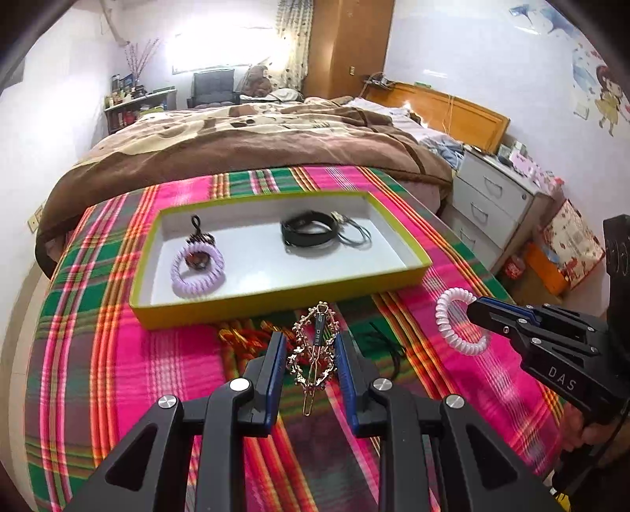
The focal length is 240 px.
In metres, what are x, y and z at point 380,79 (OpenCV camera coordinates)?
(0.623, -1.776, 1.592)

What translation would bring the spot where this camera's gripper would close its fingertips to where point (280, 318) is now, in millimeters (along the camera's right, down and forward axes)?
(-26, 2, 70)

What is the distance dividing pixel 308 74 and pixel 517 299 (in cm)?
280.2

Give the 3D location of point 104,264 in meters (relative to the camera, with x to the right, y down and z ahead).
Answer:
(-0.251, -0.013, 0.213)

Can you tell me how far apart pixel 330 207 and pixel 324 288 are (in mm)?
158

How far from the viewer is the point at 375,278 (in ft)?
0.686

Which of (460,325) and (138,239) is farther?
(138,239)

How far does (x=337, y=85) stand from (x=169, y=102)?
67.41 inches

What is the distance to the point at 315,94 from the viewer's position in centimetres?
197.2

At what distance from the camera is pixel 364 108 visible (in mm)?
1519

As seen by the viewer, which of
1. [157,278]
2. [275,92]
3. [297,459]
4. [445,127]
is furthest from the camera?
[275,92]

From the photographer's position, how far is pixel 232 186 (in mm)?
355

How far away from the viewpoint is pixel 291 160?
2.275 feet

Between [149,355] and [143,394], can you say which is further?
[149,355]

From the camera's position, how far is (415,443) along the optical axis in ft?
0.156

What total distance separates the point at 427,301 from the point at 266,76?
2.941 m

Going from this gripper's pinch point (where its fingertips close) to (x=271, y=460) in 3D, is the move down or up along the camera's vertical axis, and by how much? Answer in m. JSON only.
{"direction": "down", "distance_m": 0.084}

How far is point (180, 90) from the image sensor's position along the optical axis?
1779 mm

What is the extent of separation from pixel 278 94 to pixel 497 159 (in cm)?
224.3

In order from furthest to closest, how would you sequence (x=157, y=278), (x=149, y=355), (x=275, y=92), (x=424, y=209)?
(x=275, y=92) → (x=424, y=209) → (x=157, y=278) → (x=149, y=355)

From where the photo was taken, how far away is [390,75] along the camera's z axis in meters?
1.559

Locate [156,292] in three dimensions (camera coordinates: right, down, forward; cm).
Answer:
(-15.1, 1.6, 20.0)

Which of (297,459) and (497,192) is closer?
(297,459)

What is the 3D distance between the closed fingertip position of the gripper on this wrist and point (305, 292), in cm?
6.5

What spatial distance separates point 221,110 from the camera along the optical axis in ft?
3.582

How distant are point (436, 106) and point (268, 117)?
3.923 ft

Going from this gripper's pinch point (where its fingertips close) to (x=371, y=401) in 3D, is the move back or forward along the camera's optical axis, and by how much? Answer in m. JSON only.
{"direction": "back", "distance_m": 0.060}
